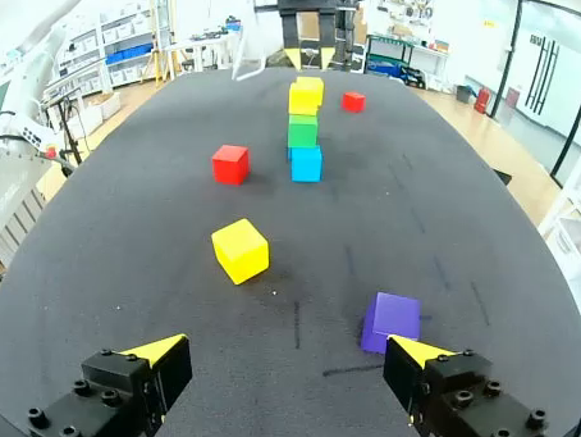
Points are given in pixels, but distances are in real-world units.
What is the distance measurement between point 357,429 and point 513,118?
4346mm

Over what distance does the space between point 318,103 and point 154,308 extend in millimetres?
248

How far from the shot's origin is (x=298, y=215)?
250 millimetres

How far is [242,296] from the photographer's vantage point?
0.19m

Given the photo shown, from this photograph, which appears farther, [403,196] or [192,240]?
[403,196]

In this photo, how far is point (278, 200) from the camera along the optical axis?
26.6 cm

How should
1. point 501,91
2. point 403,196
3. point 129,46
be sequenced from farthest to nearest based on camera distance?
point 129,46, point 501,91, point 403,196

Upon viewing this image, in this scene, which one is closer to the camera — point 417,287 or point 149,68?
point 417,287

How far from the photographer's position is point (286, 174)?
0.979 feet

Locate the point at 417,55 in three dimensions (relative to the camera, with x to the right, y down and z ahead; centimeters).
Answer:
(190.7, -256.8, 328.7)

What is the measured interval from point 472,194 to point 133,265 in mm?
388

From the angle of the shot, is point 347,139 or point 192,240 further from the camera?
point 347,139

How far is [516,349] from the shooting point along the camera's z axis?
144 mm

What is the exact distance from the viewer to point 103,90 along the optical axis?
3.60 metres

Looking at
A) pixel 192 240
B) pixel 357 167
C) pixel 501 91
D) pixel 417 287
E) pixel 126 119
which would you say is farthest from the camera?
pixel 501 91

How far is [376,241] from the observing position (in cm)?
22.9

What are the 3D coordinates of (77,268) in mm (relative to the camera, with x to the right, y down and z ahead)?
(-205, 41, 197)

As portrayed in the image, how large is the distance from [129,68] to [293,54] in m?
5.06

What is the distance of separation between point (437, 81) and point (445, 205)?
4.40 meters

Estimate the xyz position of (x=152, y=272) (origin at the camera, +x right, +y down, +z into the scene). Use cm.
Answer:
(-11.4, 4.2, 20.0)

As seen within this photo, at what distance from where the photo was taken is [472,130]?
2486mm

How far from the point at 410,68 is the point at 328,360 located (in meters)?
4.31

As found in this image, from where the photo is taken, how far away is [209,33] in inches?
90.12
